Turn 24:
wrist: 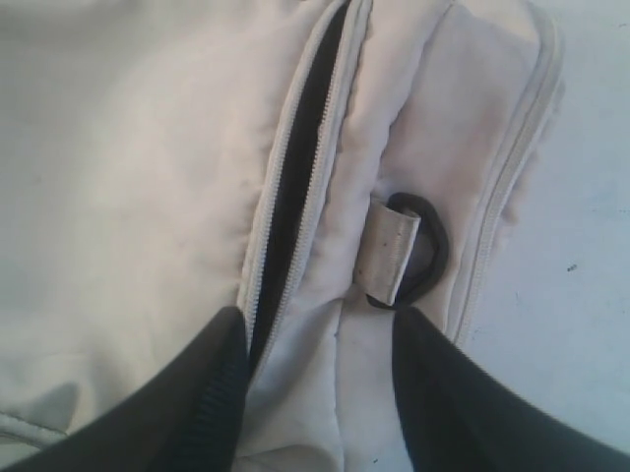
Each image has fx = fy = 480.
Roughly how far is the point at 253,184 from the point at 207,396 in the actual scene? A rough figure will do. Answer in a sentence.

From the point at 253,184 to the point at 207,396 it is 11 centimetres.

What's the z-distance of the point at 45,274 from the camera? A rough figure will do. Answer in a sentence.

From the look of it, the point at 45,274 is 23 centimetres from the camera.

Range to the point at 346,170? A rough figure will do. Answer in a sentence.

In this image, the depth of the point at 346,170 is roughly 18 centimetres.

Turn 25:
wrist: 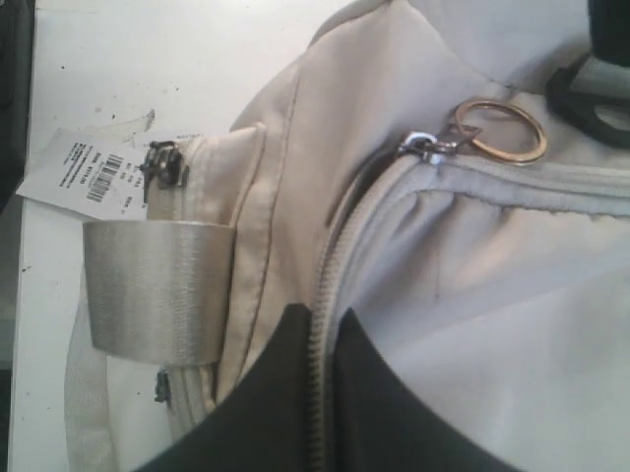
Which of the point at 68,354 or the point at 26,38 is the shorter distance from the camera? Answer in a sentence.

Of the point at 68,354 and the point at 26,38, the one in front from the camera's view is the point at 68,354.

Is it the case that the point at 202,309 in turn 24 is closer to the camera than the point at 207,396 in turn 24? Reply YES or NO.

NO

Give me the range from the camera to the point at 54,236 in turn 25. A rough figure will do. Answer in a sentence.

The camera is separated from the point at 54,236 in turn 25 by 26 centimetres.

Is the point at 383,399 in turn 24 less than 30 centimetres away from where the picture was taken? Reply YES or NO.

YES

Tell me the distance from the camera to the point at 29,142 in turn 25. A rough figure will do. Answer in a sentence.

The camera depth at the point at 29,142 in turn 25 is 28 centimetres.

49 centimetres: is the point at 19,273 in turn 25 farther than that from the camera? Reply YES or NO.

NO

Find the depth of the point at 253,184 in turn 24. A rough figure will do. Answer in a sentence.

The point at 253,184 in turn 24 lies at roughly 18 centimetres from the camera.

